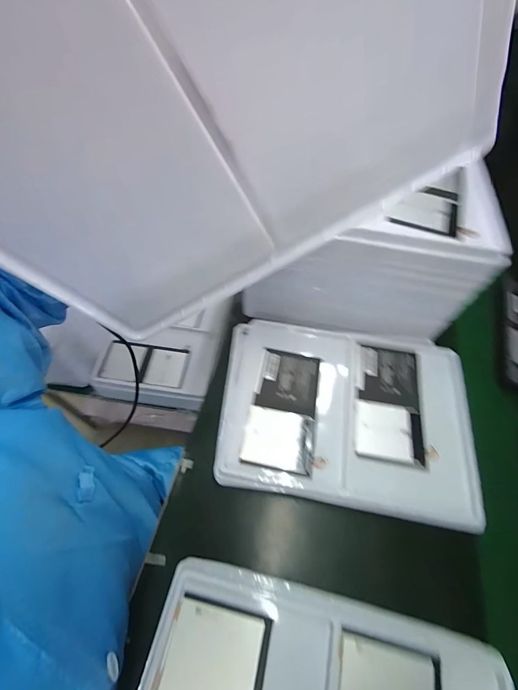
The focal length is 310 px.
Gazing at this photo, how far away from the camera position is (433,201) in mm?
417

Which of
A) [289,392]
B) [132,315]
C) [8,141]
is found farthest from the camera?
[289,392]

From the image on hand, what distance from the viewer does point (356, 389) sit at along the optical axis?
1.467ft

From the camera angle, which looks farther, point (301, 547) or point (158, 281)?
point (301, 547)

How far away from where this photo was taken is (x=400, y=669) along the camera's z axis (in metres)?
0.276

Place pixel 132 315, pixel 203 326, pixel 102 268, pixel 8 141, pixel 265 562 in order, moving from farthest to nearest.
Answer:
pixel 203 326 > pixel 265 562 > pixel 132 315 > pixel 102 268 > pixel 8 141

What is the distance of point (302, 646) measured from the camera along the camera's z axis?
1.017ft

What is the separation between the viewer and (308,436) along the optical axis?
0.414 meters

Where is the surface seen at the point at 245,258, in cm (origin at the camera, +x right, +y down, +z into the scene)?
(-1.2, -7.4, 26.4)

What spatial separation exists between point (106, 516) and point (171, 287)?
23.1 centimetres

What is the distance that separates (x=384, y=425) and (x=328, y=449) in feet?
0.281

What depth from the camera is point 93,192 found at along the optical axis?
8.30 inches

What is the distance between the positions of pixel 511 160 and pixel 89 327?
2.029m

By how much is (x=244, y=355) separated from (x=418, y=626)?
1.202 ft

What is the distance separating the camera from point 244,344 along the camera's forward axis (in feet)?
1.614

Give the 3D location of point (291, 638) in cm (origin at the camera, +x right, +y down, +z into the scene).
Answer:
(3.5, 30.9, 32.5)

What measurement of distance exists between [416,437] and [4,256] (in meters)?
0.469

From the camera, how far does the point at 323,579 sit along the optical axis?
1.187 feet

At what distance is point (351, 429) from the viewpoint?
1.373ft

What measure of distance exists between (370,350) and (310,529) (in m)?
0.266

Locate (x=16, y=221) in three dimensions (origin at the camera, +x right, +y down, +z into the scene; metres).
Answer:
(-0.158, -0.081, 0.202)

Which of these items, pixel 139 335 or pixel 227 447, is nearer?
pixel 139 335

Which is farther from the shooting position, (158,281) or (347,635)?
(347,635)
